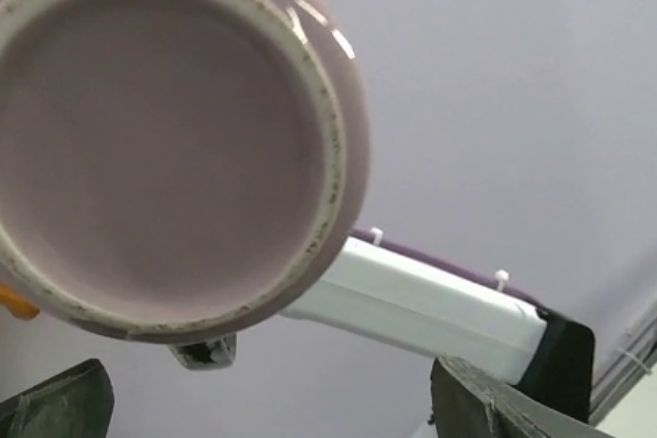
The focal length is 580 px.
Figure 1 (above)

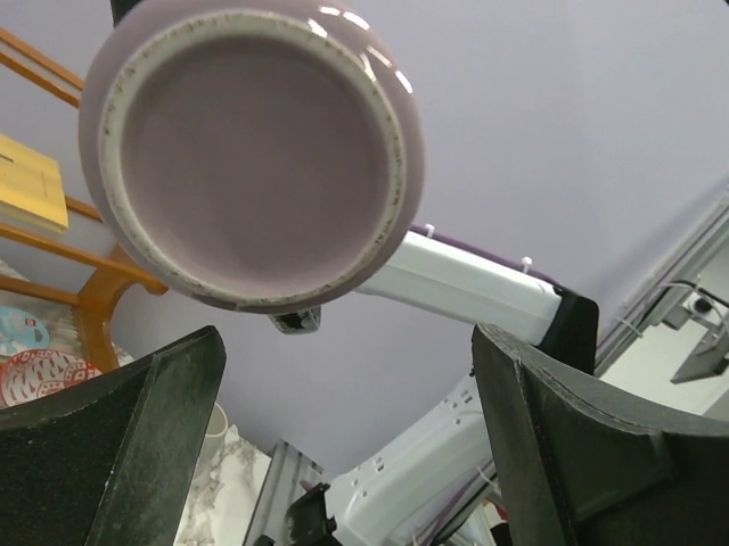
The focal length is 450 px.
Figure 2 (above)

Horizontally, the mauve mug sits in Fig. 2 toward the left.
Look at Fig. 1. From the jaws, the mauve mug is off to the left as seen in the photo.
